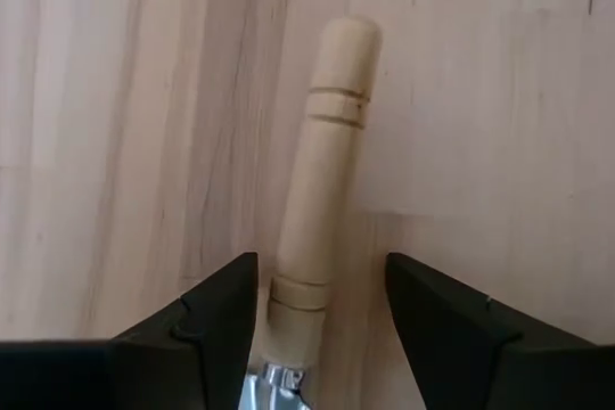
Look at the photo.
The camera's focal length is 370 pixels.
on the wrist cam picture how far up or down is the single pale wooden tool handle @ [320, 195] from where the fingers aim
Use mm. Use a full sentence.
In the wrist camera image, the vertical offset of the single pale wooden tool handle @ [320, 195] from the gripper's pointing line is 26 mm up.

